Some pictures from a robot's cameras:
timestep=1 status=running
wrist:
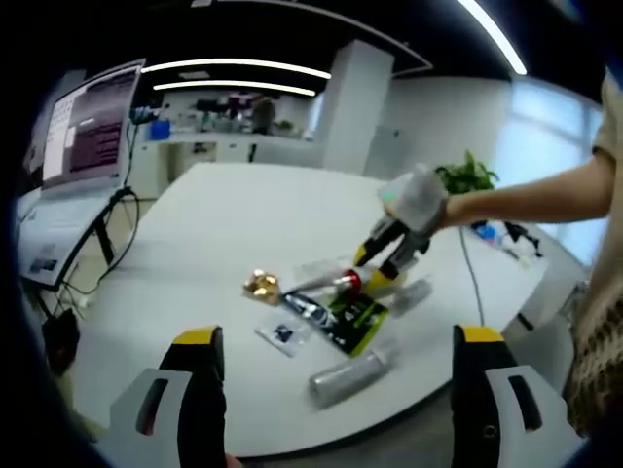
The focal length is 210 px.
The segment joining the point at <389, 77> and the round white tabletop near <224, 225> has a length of 3.166 metres.
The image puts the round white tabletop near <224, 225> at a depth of 0.435 metres.
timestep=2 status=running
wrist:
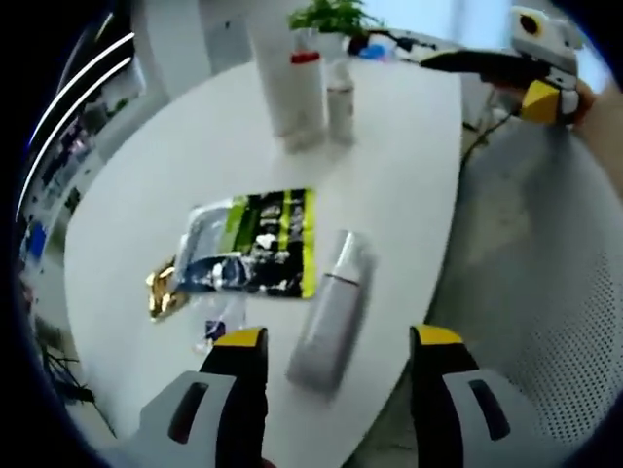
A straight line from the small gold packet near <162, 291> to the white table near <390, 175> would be 0.298 metres long.
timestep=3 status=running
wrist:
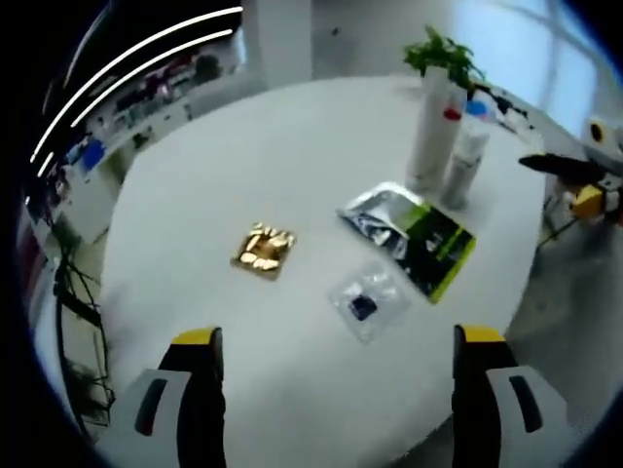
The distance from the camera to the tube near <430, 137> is 0.212 metres.
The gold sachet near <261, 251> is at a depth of 0.232 metres.
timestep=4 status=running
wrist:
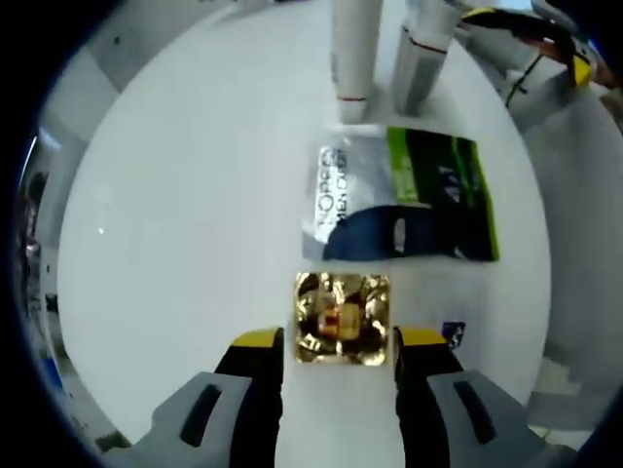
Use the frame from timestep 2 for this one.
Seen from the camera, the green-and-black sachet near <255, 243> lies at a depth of 0.189 metres.
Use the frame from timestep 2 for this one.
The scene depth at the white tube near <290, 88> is 0.190 metres.
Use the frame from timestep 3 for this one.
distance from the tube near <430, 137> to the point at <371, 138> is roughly 0.206 metres
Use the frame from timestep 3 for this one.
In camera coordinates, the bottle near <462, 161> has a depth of 0.203 metres.
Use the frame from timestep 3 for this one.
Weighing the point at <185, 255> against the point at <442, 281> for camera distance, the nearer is the point at <442, 281>.
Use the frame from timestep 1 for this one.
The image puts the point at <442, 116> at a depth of 2.180 metres.
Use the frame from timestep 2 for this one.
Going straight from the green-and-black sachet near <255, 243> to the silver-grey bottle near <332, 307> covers 0.101 metres.
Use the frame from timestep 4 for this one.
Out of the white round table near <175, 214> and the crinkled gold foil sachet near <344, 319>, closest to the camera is the crinkled gold foil sachet.
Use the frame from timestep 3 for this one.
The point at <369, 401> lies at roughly 0.136 metres from the camera.
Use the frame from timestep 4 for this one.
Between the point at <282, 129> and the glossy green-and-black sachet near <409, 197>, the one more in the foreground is the glossy green-and-black sachet near <409, 197>.
